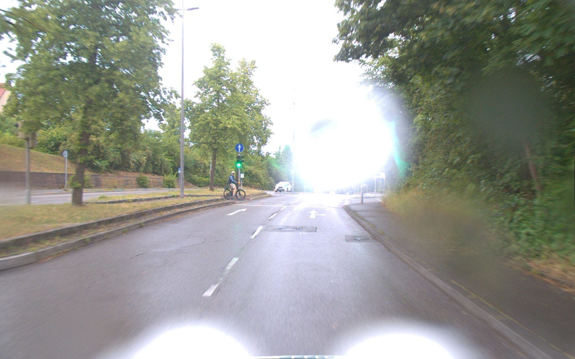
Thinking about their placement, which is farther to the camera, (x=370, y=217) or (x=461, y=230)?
(x=370, y=217)

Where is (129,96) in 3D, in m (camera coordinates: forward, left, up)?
(14.22, 4.78, 2.25)

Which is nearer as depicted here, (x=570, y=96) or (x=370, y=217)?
(x=570, y=96)

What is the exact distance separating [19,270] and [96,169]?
43.0 m

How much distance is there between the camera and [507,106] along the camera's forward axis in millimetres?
11967

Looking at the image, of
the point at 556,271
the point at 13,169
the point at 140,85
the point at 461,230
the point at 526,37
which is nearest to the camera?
the point at 556,271

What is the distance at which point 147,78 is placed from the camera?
15125 millimetres

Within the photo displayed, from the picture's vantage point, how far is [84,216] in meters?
13.3

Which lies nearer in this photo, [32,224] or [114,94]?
[32,224]

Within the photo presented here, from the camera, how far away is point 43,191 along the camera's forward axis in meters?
36.9

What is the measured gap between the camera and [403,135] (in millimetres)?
24591

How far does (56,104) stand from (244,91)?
30.6m

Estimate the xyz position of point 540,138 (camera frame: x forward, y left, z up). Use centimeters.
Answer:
(828, -426, 62)

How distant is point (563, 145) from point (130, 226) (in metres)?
10.1

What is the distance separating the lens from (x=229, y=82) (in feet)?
118

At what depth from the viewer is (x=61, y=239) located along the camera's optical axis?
9.52 metres

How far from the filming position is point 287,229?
597 inches

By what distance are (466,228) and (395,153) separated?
17597 millimetres

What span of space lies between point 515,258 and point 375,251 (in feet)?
10.1

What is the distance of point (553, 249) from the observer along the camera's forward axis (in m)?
7.33

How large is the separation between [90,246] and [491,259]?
305 inches

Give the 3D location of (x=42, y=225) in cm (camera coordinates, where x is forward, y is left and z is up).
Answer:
(1063, 550, -103)

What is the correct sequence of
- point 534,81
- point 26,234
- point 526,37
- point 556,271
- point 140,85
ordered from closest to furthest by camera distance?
1. point 556,271
2. point 526,37
3. point 534,81
4. point 26,234
5. point 140,85
